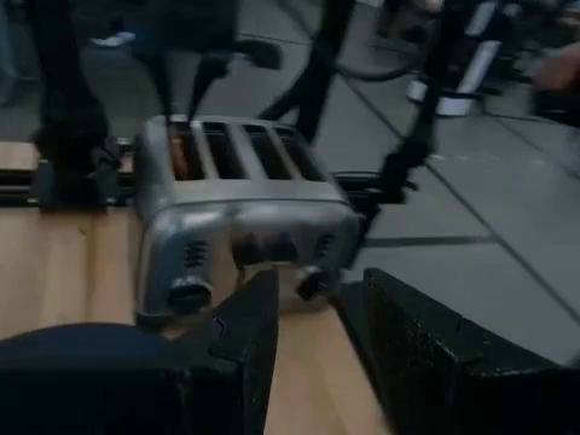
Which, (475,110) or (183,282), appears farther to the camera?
(475,110)

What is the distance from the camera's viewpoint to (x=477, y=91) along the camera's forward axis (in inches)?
150.54

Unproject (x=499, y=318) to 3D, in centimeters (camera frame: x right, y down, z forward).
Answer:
(104.0, 50.0, 191.7)

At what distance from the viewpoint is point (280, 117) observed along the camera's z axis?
2.093 feet

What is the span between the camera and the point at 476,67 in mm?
3500

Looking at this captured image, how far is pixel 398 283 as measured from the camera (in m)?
0.095

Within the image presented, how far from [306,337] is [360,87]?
3971 mm

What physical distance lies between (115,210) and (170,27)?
0.387 meters

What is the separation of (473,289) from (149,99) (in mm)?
2413

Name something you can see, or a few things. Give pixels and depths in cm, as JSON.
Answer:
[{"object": "toaster", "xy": [242, 207], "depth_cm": 42.7}]

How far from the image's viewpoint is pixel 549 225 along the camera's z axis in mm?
2795

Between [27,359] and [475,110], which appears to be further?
[475,110]

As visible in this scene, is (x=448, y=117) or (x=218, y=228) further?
(x=448, y=117)

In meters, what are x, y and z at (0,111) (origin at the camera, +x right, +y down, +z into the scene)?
(-1.725, -0.631, 2.324)

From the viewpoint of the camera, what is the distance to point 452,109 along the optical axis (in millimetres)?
3788

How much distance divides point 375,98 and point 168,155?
12.482 feet

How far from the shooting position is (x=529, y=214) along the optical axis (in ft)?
9.314

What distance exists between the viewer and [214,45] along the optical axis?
0.350m
